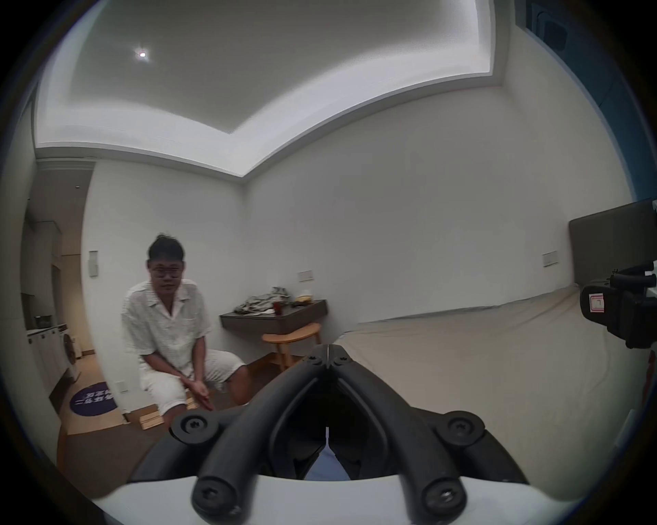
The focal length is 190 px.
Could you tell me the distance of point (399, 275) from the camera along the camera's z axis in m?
1.480

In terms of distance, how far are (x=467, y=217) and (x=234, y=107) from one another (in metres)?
2.301

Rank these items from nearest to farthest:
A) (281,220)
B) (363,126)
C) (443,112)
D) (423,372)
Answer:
1. (423,372)
2. (443,112)
3. (363,126)
4. (281,220)

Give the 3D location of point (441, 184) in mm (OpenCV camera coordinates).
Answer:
(871, -613, 1261)

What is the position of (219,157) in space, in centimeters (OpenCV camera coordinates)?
(-135.5, -132.2, 193.9)

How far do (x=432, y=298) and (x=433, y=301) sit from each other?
0.022m

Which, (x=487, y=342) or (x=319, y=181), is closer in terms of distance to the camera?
(x=487, y=342)

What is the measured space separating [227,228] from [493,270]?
2643 millimetres

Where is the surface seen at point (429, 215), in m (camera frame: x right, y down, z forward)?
(0.771, -0.366, 1.333)

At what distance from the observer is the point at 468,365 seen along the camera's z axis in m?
0.601

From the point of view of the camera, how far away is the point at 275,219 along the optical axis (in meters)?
2.096

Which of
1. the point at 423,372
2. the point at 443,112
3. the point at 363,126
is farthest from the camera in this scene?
the point at 363,126

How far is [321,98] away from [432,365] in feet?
7.733

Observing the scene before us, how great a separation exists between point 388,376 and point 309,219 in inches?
60.39

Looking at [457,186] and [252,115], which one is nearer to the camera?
[457,186]

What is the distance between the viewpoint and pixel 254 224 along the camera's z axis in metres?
2.279

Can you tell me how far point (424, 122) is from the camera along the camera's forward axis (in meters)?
1.255

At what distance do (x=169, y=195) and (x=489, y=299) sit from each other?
302.6 centimetres

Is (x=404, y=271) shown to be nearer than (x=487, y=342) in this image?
No

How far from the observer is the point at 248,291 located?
218.5cm

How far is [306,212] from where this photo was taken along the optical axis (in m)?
1.886

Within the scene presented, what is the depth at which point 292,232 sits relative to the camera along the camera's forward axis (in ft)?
6.497

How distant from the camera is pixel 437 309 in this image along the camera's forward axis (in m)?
1.334
